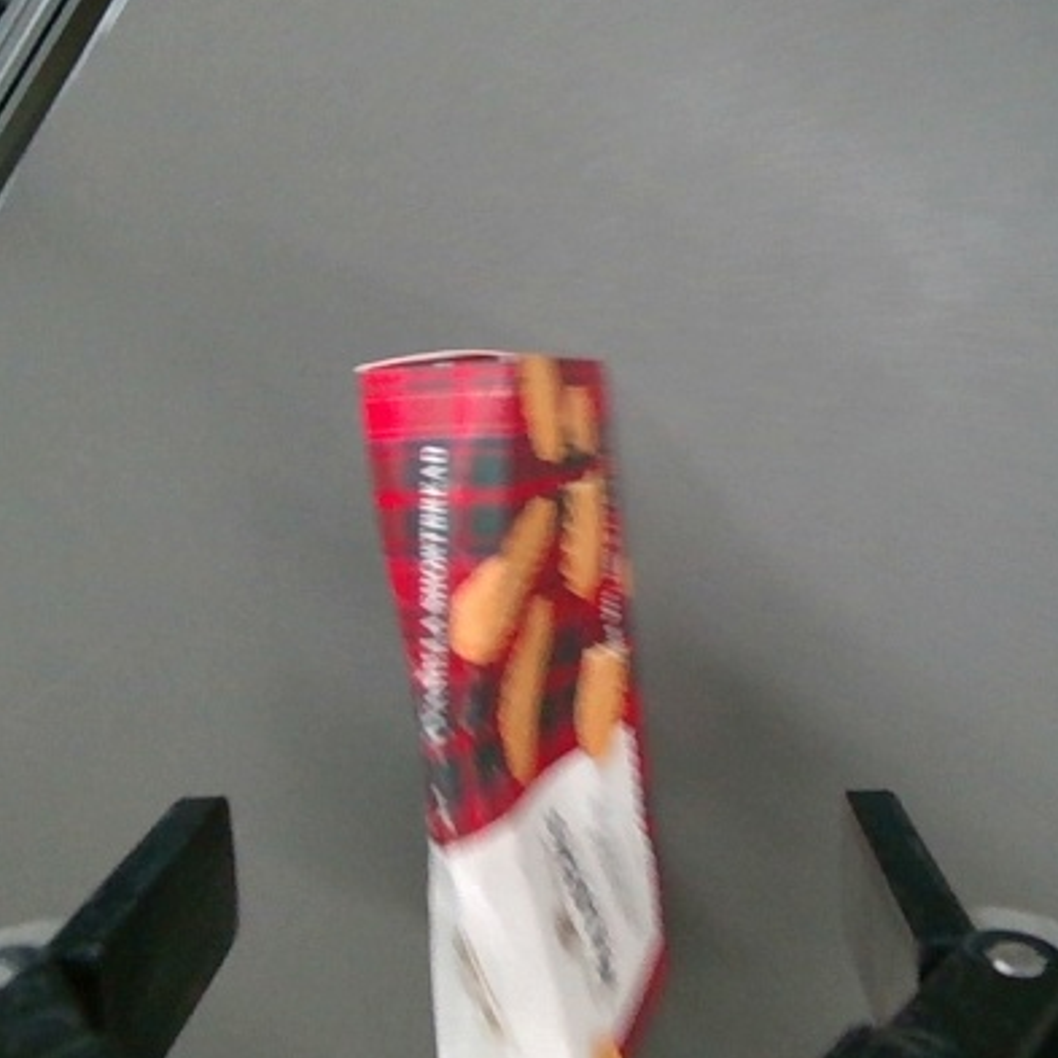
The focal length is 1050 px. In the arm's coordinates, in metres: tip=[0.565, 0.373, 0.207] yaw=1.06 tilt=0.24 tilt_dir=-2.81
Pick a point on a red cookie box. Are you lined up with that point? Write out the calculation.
Red cookie box: pixel (529, 671)
Spot straight below the gripper: (674, 612)
Error right in the image ≈ -0.035 m
Error up in the image ≈ -0.008 m
Image right, in the arm's axes = (cos(yaw), sin(yaw)) = (cos(1.06), sin(1.06)) = (0.489, 0.872)
Image up, in the arm's axes = (-sin(yaw), cos(yaw)) = (-0.872, 0.489)
Move = error right * image right + error up * image up = -0.035 * (0.489, 0.872) + (-0.008) * (-0.872, 0.489) = (-0.010, -0.034) m
Target = tip + move = (0.565, 0.373) + (-0.010, -0.034) = (0.555, 0.339) m
Distance to move = sqrt((-0.010)^2 + (-0.034)^2) = 0.035 m
Lined up (within 0.02 m)? 0.035 >= 0.02, so no
